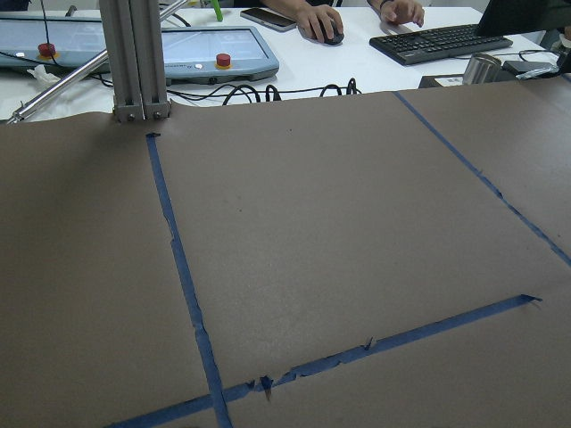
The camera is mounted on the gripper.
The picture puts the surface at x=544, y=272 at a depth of 17.1 inches.
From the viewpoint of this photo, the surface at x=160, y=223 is 16.7 inches away.
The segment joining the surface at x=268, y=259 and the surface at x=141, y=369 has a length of 5.9 inches.
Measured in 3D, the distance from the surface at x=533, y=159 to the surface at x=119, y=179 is 21.9 inches.
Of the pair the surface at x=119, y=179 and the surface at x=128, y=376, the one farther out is the surface at x=119, y=179.
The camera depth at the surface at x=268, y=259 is 16.0 inches.
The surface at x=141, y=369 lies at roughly 12.4 inches from the camera.
